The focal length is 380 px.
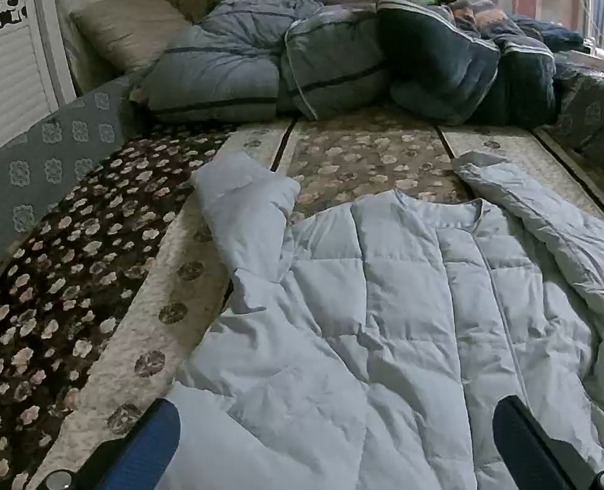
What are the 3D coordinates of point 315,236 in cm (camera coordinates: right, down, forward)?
(2.1, -1.3, 60.0)

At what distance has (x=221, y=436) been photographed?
26.6cm

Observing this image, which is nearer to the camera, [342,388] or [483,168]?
[342,388]

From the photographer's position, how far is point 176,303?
57.6 centimetres

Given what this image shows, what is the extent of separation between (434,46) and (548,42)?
630mm

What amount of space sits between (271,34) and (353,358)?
1.213 metres

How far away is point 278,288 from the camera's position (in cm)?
50.2

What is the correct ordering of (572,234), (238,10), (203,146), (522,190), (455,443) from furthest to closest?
(238,10) → (203,146) → (522,190) → (572,234) → (455,443)

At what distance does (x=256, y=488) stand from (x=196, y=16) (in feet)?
7.350

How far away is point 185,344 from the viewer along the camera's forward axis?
497mm

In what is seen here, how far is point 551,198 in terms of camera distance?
58.5 centimetres

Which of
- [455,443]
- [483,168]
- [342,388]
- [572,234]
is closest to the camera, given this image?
[455,443]

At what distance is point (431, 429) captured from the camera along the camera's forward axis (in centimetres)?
28.4

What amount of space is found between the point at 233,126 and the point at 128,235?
583 millimetres

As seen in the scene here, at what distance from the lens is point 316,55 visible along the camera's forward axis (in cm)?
111.9

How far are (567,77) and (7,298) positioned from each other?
1.608 meters

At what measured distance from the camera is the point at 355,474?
240 millimetres

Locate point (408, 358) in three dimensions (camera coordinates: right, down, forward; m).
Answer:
(0.109, 0.115, 0.369)

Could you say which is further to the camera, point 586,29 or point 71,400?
point 586,29

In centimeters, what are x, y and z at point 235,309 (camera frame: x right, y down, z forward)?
(-7.7, 7.3, 43.2)

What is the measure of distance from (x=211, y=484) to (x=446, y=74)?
108.0 centimetres

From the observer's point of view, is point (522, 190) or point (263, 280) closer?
point (263, 280)

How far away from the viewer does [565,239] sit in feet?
1.521
